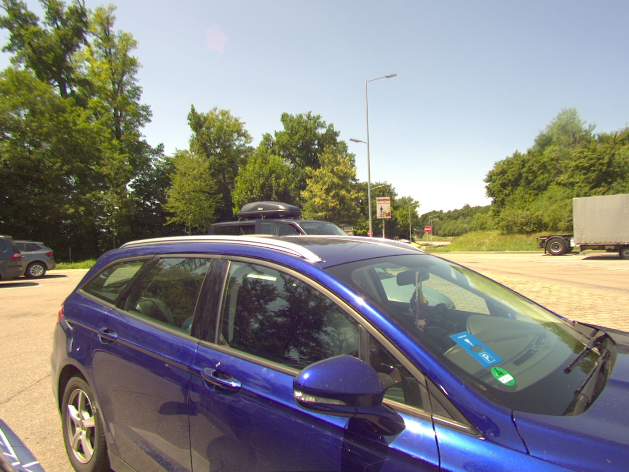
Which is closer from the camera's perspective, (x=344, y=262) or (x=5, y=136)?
(x=344, y=262)

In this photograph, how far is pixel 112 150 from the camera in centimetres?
3118

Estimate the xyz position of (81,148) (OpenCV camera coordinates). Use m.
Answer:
(-15.65, -5.71, 26.09)

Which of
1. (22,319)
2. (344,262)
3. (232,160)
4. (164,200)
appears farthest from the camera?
(232,160)

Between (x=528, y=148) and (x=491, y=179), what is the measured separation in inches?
249

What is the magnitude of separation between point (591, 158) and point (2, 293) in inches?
1740

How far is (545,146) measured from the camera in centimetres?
4939

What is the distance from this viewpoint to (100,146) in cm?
3210

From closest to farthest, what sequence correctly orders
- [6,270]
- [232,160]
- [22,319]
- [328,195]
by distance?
1. [22,319]
2. [6,270]
3. [328,195]
4. [232,160]

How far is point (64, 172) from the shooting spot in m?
24.6

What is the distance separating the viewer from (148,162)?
4037cm

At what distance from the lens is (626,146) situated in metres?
39.5

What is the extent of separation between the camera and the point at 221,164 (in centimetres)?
4355

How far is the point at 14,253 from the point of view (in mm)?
13147

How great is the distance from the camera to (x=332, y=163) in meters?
25.4

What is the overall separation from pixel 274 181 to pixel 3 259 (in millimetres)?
23688

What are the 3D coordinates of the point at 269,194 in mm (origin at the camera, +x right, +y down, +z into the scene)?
(-4002, -3542, 34347)

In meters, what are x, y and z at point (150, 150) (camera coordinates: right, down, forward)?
(-17.97, -9.08, 42.82)

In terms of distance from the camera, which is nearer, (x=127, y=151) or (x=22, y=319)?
(x=22, y=319)

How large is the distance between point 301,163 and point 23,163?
50845 mm

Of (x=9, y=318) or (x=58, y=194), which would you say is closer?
(x=9, y=318)

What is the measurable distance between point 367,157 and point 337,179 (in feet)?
13.7

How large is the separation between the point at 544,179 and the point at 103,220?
1840 inches
